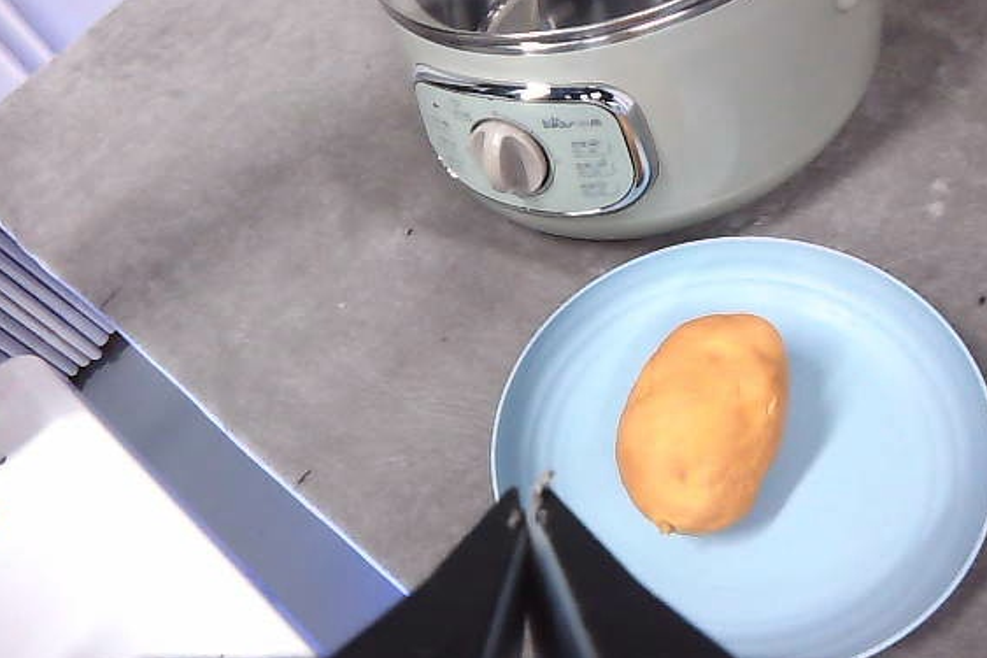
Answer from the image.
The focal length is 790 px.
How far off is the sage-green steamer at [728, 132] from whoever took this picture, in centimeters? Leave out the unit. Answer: 34.8
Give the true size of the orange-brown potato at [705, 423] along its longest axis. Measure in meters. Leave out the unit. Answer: 0.093
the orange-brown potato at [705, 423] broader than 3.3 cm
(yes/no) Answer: yes
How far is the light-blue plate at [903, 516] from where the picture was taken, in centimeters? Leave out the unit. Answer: 30.9
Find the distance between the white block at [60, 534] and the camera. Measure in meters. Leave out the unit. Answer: 0.432
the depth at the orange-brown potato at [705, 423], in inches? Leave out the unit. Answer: 11.5
